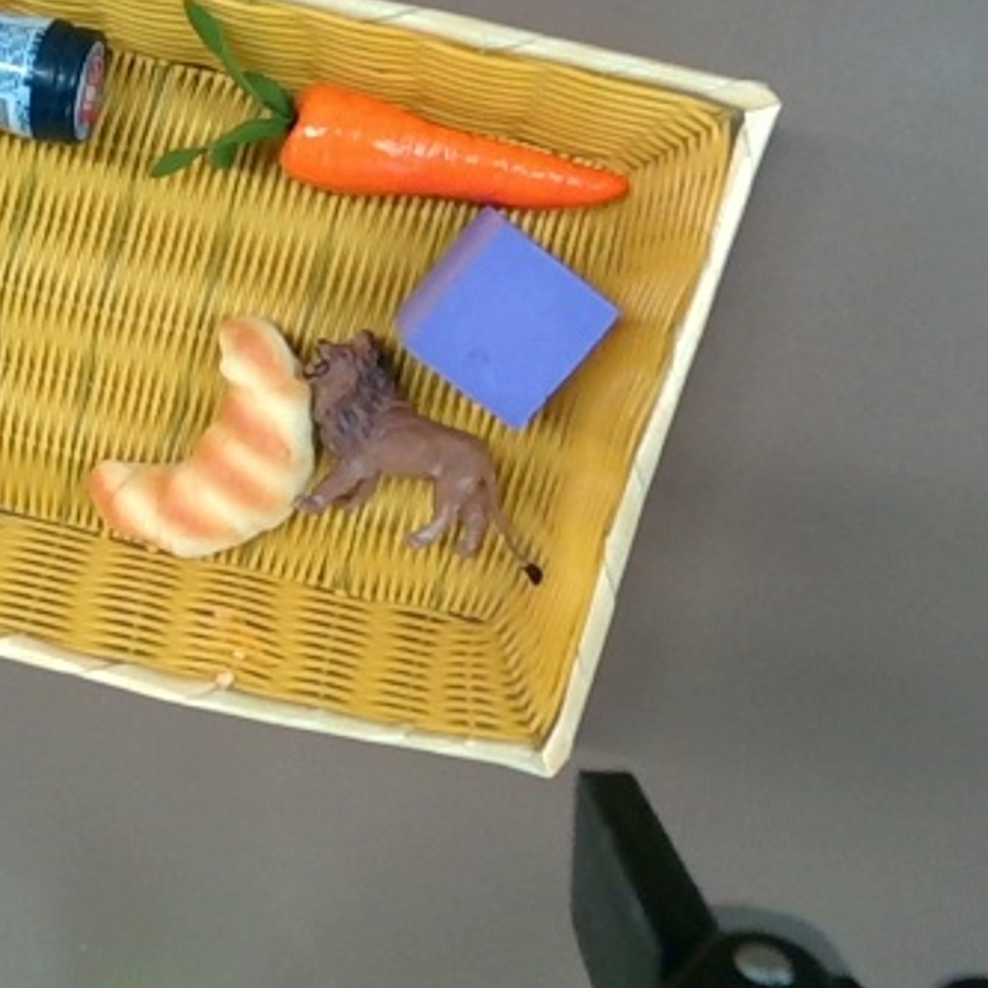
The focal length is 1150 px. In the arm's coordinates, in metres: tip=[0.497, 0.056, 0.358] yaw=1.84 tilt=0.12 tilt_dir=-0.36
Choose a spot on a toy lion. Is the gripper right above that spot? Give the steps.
Toy lion: at (393, 458)
Spot straight below the gripper: (345, 354)
Gap right in the picture ≈ 0.020 m
Gap up in the picture ≈ -0.045 m
Picture right, in the arm's axes = (cos(yaw), sin(yaw)) = (cos(1.84), sin(1.84)) = (-0.266, 0.964)
Picture up, in the arm's axes = (-sin(yaw), cos(yaw)) = (-0.964, -0.266)
Move = gap right × picture right + gap up × picture up = 0.020 × (-0.266, 0.964) + (-0.045) × (-0.964, -0.266) = (0.038, 0.031) m
Goal = tip + move = (0.497, 0.056) + (0.038, 0.031) = (0.535, 0.087) m
Length of the move = √(0.038² + 0.031²) = 0.049 m
Lined up (within 0.02 m)? 0.049 ≥ 0.02, so no
